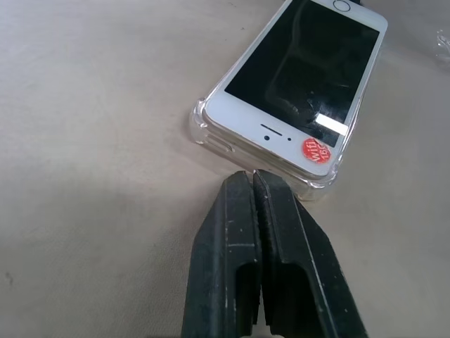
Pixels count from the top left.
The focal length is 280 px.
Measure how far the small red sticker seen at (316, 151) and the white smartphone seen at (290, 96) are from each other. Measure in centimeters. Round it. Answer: The distance separating the small red sticker seen at (316, 151) and the white smartphone seen at (290, 96) is roughly 3cm.
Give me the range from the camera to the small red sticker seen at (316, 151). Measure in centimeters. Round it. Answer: The camera sees the small red sticker seen at (316, 151) at a depth of 10cm.
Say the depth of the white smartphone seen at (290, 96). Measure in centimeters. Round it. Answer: The distance between the lens and the white smartphone seen at (290, 96) is 12cm.
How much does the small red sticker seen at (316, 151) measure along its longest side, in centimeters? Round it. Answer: Judging from the image, the small red sticker seen at (316, 151) is about 1cm long.
